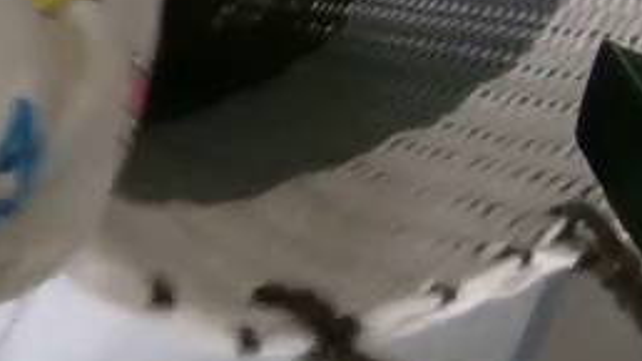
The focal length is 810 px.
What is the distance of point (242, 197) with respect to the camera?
1.213ft

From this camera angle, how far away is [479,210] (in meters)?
0.34

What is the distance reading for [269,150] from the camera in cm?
43.7

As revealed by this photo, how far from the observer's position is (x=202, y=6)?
63.7 cm

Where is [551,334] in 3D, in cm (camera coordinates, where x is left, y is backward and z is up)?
(-27.3, -103.5, -18.3)

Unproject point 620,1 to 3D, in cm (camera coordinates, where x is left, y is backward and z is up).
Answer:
(-17.0, -47.3, 10.4)

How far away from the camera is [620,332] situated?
0.99m

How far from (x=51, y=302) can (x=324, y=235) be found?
39.5 cm

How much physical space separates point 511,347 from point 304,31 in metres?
0.60

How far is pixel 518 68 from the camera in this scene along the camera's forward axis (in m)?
0.47

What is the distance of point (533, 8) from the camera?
50.0 centimetres

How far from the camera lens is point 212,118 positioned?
506 mm

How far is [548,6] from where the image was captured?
19.46 inches

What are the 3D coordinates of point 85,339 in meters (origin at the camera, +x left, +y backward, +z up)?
(0.197, -0.667, -0.132)
